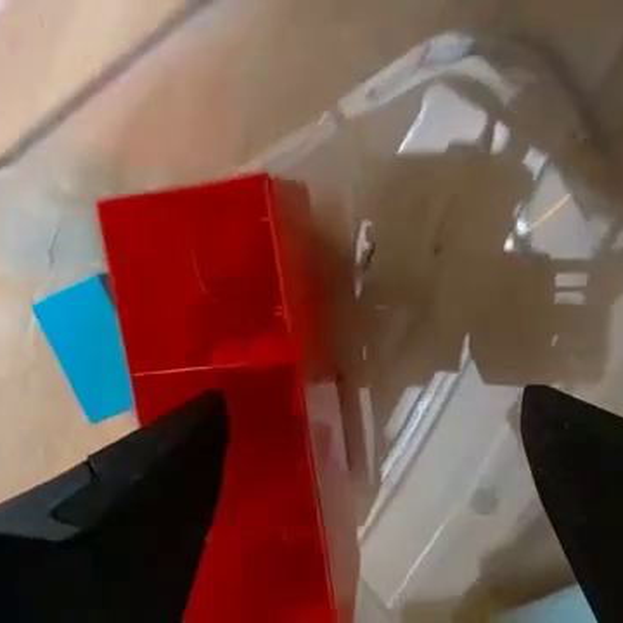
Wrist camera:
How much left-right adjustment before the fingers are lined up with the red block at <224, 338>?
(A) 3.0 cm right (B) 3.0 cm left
(B)
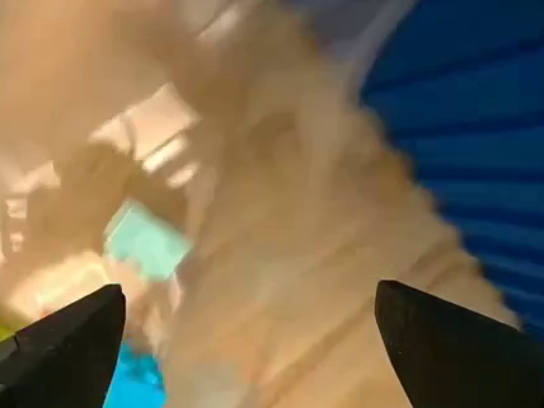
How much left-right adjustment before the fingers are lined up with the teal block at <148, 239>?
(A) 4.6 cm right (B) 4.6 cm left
(B)
